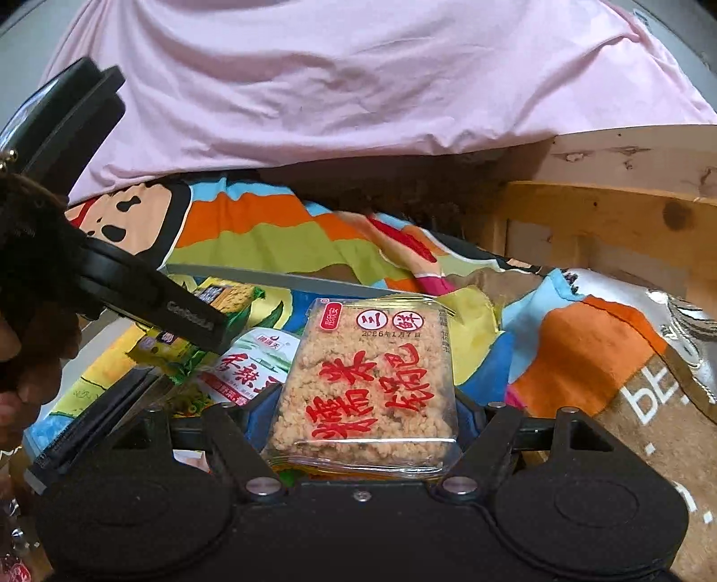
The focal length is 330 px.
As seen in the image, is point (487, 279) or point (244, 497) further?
point (487, 279)

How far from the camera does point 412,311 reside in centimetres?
16.3

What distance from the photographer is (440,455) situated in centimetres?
10.5

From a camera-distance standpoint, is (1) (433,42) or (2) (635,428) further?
(1) (433,42)

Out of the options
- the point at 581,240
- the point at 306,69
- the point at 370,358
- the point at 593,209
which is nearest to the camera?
the point at 370,358

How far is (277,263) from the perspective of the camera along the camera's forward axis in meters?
0.332

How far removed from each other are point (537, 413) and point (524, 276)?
0.146 meters

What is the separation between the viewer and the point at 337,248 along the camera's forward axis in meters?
0.354

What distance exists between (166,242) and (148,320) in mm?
334

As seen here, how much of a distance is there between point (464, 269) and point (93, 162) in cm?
72.2

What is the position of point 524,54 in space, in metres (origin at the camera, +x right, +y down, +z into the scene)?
(0.230, -0.360, 0.330)

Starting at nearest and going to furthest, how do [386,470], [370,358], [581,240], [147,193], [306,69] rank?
[386,470]
[370,358]
[581,240]
[306,69]
[147,193]

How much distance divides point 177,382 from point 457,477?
7.44 inches

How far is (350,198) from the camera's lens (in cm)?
57.0

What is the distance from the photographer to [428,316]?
0.526 ft

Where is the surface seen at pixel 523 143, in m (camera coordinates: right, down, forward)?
(0.214, -0.220, 0.371)

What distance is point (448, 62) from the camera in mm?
361

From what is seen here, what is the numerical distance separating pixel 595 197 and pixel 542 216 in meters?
0.105

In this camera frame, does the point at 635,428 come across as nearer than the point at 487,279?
Yes

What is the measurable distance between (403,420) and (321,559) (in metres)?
0.079

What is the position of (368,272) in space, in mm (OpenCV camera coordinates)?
(6, -36, 339)

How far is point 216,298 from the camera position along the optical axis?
24.3 cm

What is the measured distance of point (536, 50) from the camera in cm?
32.1
